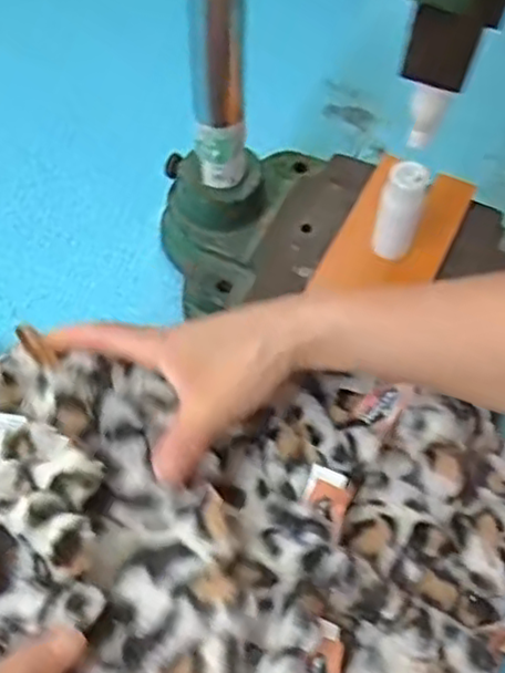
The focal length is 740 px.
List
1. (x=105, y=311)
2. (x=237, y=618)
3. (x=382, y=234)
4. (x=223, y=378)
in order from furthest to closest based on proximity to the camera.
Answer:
(x=105, y=311)
(x=382, y=234)
(x=223, y=378)
(x=237, y=618)

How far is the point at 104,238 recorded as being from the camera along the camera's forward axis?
1.815 feet

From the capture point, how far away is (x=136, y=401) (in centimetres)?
37.4

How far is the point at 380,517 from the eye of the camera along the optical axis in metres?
0.40

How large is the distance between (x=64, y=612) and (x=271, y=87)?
0.50 metres

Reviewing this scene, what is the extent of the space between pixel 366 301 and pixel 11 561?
195mm

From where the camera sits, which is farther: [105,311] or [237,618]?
[105,311]

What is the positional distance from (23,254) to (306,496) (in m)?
0.30

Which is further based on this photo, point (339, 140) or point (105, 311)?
point (339, 140)

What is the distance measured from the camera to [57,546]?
0.29 meters

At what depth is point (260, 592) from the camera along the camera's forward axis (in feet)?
1.15

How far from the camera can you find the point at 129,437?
35.5cm

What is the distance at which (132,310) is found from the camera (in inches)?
20.80

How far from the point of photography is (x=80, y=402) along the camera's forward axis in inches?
14.08

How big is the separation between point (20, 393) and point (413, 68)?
0.26 m

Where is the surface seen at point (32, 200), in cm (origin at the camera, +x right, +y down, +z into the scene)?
(-17.2, -10.5, 57.1)

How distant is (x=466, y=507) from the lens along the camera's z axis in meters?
0.39

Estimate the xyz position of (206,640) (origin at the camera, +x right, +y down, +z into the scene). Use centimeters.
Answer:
(-2.0, 13.2, 31.4)

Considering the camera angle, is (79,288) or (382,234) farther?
(79,288)

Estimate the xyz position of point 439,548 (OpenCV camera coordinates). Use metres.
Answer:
(0.098, 0.112, 0.389)

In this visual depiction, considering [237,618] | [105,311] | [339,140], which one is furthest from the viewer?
[339,140]

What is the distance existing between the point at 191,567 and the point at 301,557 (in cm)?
5.5

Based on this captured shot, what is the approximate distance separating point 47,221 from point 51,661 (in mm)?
361
